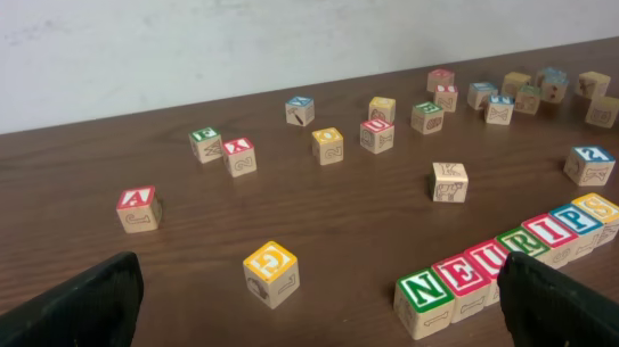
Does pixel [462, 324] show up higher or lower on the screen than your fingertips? In the shot, pixel [462, 324] appears lower than the fingertips.
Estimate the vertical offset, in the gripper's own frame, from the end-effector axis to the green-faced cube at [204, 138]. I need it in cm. It's 12 cm down.
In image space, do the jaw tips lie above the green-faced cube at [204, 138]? No.
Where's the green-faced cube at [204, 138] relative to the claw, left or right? left
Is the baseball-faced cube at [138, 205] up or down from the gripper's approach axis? You'd move down.
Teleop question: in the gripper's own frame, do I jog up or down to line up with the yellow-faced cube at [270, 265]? Go down.
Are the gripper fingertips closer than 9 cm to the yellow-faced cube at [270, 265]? No
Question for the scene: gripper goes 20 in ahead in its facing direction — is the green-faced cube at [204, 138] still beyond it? No
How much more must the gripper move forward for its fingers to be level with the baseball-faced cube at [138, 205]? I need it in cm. About 20 cm.
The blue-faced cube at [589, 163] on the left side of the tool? No
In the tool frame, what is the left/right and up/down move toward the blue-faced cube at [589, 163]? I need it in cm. Move the gripper 27 cm right and 11 cm down.
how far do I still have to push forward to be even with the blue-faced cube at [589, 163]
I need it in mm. 248 mm from the fingertips.
